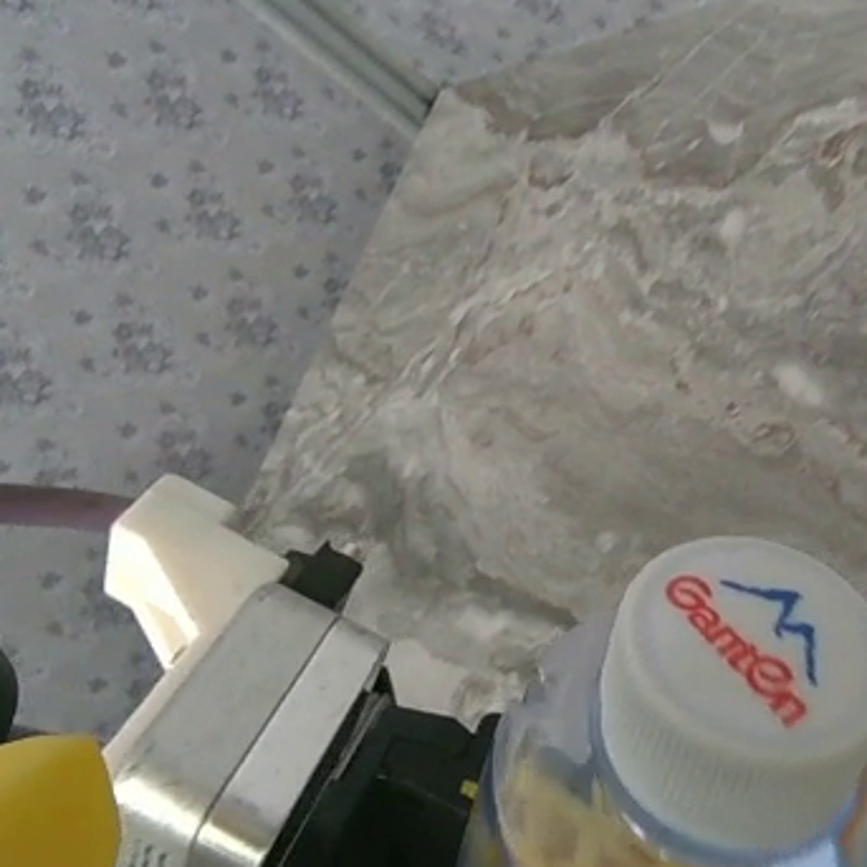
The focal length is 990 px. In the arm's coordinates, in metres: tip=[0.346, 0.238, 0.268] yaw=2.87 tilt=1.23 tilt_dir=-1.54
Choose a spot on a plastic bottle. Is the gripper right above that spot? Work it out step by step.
Plastic bottle: pixel (693, 830)
Spot straight below the gripper: (692, 811)
Error right in the image ≈ -0.003 m
Error up in the image ≈ -0.001 m
Image right, in the arm's axes = (cos(yaw), sin(yaw)) = (cos(2.87), sin(2.87)) = (-0.963, 0.268)
Image up, in the arm's axes = (-sin(yaw), cos(yaw)) = (-0.268, -0.963)
Move = error right · image right + error up · image up = -0.003 · (-0.963, 0.268) + (-0.001) · (-0.268, -0.963) = (0.003, 0.000) m
Goal = tip + move = (0.346, 0.238) + (0.003, 0.000) = (0.349, 0.238) m
Length of the move = √(0.003² + 0.000²) = 0.003 m
Lined up (within 0.02 m)? 0.003 < 0.02, so yes
